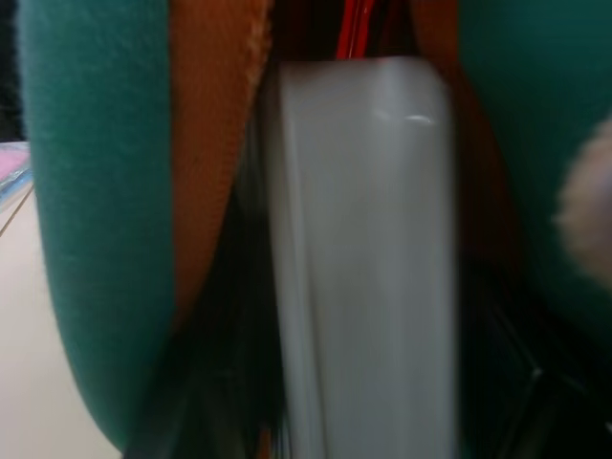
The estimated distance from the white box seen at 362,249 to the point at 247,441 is 1.5 inches.
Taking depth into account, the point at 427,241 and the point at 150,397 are 1.8 inches apart.
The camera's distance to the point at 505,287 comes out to 2.5 inches.
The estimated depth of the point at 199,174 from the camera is 2.1 inches.
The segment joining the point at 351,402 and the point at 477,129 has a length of 1.9 inches.
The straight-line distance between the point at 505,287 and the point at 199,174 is 2.1 inches.
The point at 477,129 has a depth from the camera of 2.4 inches.
